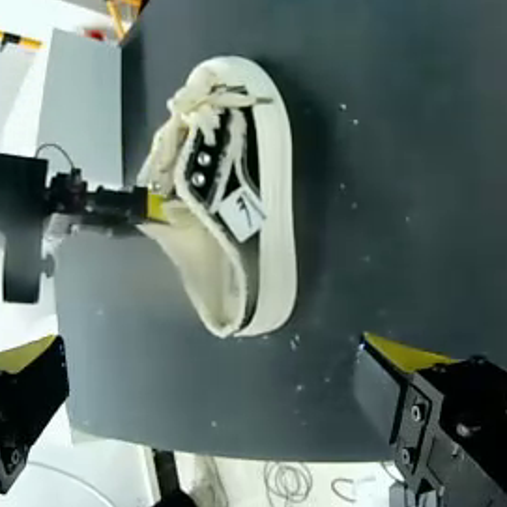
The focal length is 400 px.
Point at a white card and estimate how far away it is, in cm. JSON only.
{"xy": [242, 214], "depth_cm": 30.4}
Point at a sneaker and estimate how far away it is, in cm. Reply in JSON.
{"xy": [217, 163], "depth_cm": 31.3}
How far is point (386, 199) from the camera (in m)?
0.259
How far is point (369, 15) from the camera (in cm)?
28.3
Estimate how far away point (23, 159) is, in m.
0.282
